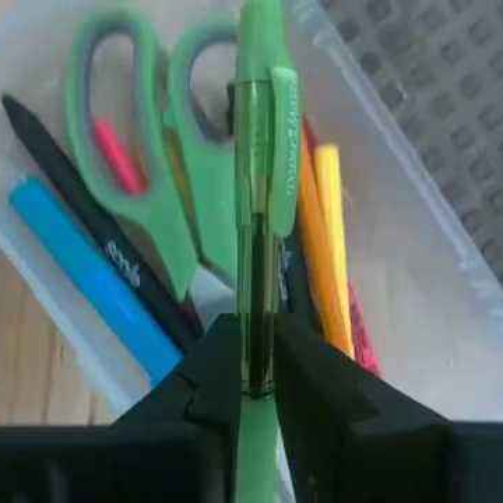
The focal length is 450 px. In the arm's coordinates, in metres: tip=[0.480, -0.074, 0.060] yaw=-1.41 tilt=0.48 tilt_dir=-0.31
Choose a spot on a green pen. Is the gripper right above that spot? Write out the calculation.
Green pen: at (261, 155)
Going straight down, the gripper lands at: (204, 316)
Gap right in the image ≈ -0.003 m
Gap up in the image ≈ 0.038 m
Image right, in the arm's axes = (cos(yaw), sin(yaw)) = (cos(-1.41), sin(-1.41)) = (0.160, -0.987)
Image up, in the arm's axes = (-sin(yaw), cos(yaw)) = (0.987, 0.160)
Move = gap right × image right + gap up × image up = -0.003 × (0.160, -0.987) + 0.038 × (0.987, 0.160) = (0.037, 0.009) m
New position = tip + move = (0.480, -0.074) + (0.037, 0.009) = (0.517, -0.065) m
Length of the move = √(0.037² + 0.009²) = 0.038 m
Lined up (within 0.02 m)? 0.038 ≥ 0.02, so no
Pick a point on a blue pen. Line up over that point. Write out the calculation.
Blue pen: at (84, 266)
Going straight down, the gripper lands at: (204, 316)
Gap right in the image ≈ -0.041 m
Gap up in the image ≈ 0.018 m
Image right, in the arm's axes = (cos(yaw), sin(yaw)) = (cos(-1.41), sin(-1.41)) = (0.160, -0.987)
Image up, in the arm's axes = (-sin(yaw), cos(yaw)) = (0.987, 0.160)
Move = gap right × image right + gap up × image up = -0.041 × (0.160, -0.987) + 0.018 × (0.987, 0.160) = (0.011, 0.043) m
New position = tip + move = (0.480, -0.074) + (0.011, 0.043) = (0.491, -0.031) m
Length of the move = √(0.011² + 0.043²) = 0.044 m
Lined up to begin with (within 0.02 m)? 0.044 ≥ 0.02, so no
